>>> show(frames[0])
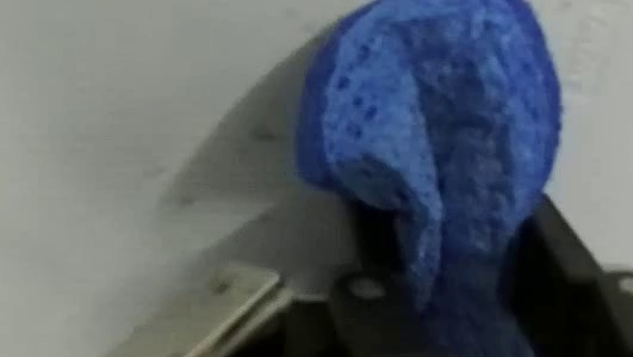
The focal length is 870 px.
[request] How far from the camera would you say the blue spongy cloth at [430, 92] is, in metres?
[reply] Depth: 0.150 meters.
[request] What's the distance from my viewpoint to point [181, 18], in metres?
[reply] Depth: 0.164 meters.
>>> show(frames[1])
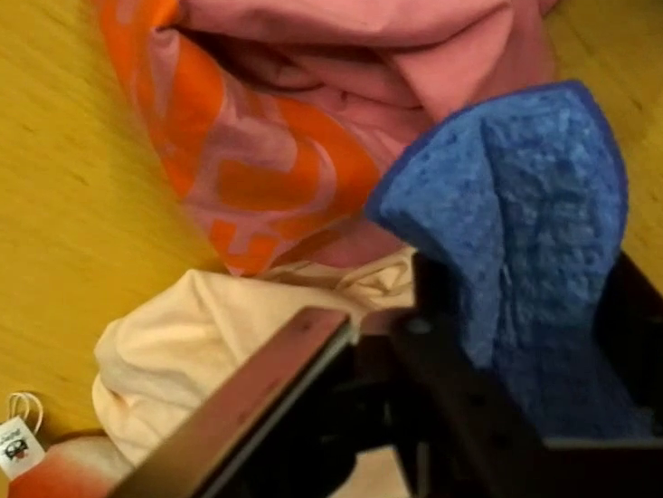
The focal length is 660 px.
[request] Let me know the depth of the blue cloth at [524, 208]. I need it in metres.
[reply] I'd say 0.141 meters.
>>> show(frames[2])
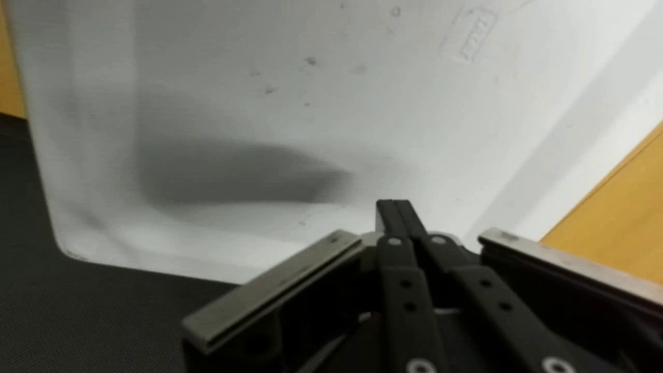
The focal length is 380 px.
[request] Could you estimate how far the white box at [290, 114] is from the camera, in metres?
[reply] Its depth is about 0.167 meters.
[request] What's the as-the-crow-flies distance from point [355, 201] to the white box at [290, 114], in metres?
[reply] I'd say 0.060 meters.
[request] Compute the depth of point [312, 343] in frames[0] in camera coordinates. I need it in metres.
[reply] Looks like 0.120 meters.
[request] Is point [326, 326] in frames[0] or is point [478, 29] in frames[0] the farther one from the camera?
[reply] Point [478, 29] in frames[0], by depth.
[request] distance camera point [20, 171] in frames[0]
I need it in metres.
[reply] Its depth is about 0.179 meters.
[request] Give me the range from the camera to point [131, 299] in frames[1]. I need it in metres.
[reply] 0.334 meters or so.
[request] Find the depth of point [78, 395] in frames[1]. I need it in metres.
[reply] Depth: 0.360 meters.
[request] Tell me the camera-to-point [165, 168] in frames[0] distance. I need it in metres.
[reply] 0.179 meters.
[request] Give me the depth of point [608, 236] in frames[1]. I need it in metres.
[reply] 0.137 meters or so.
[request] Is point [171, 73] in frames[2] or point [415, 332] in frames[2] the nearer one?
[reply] Point [415, 332] in frames[2] is closer.
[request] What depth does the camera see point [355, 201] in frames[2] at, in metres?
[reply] The depth is 0.201 meters.
